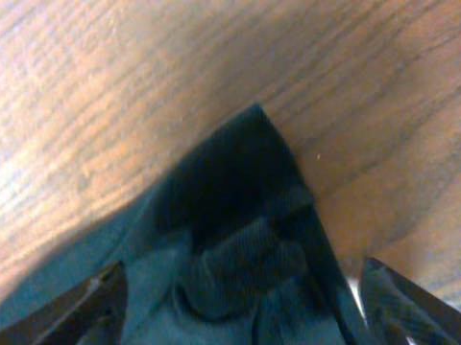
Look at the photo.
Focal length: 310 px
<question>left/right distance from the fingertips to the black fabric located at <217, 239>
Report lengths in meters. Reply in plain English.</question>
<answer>My estimate is 0.009 metres left.</answer>
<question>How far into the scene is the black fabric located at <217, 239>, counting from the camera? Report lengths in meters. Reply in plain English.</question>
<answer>Roughly 0.121 metres.</answer>
